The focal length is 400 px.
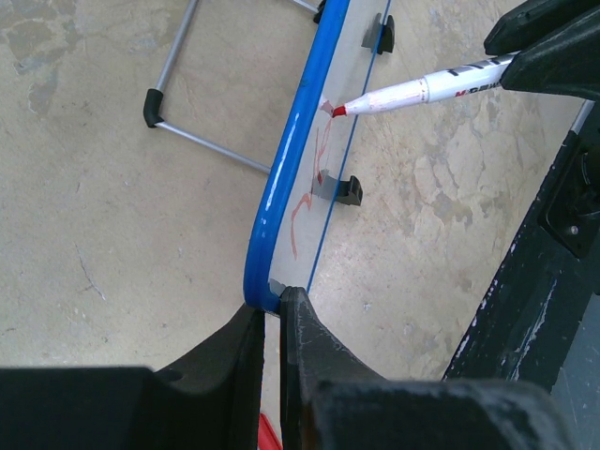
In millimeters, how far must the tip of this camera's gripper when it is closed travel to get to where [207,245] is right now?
150

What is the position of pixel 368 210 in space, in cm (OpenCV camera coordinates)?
(5.8, -1.2, 34.1)

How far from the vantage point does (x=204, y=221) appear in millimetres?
288

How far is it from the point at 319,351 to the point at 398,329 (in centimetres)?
27.0

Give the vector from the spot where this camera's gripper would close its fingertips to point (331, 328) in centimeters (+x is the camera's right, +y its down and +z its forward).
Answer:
(3.2, 5.5, 16.5)

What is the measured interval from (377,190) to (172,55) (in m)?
0.193

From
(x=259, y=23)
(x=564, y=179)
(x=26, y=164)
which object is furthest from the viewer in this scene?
(x=564, y=179)

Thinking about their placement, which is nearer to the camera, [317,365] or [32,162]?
[317,365]

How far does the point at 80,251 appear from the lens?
25.5cm

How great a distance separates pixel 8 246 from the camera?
0.242 meters

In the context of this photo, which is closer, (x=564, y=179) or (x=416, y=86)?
(x=416, y=86)

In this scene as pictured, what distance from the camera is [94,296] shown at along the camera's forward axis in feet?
0.836

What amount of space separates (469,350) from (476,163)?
0.585ft

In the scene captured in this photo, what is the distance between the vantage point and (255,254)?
89 millimetres

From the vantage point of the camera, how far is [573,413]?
1.280 ft

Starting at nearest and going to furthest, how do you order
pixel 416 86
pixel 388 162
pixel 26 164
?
pixel 416 86
pixel 26 164
pixel 388 162

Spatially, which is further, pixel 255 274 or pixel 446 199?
pixel 446 199

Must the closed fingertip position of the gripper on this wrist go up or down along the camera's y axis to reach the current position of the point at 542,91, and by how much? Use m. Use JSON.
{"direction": "up", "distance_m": 0.071}

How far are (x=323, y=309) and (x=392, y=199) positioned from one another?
0.115 m

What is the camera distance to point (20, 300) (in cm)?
24.0

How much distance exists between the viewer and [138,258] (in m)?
0.268

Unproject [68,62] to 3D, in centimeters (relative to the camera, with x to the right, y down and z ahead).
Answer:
(-15.5, -10.9, 26.9)

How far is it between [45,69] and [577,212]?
497 mm

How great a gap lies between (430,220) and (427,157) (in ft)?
0.196

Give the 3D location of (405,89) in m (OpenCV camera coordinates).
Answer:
(0.037, -0.047, 0.141)

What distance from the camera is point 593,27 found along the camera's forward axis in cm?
11.9

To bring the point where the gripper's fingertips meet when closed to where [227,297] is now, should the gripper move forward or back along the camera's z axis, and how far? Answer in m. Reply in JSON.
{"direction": "forward", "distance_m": 0.138}
